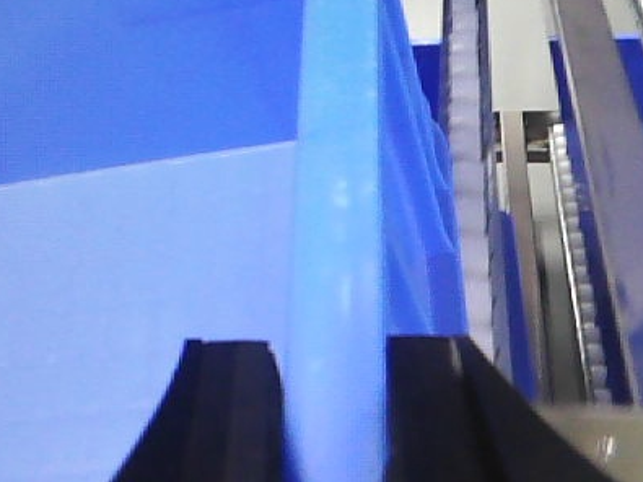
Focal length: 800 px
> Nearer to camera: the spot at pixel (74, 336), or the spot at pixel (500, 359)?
spot at pixel (74, 336)
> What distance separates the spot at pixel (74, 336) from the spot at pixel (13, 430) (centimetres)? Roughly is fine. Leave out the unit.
4
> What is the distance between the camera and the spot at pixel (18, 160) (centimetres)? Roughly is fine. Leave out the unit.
33
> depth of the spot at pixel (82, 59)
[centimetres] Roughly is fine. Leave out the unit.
29
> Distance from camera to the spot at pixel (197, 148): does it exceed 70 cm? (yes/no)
no
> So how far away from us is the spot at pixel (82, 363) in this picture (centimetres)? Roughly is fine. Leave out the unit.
31
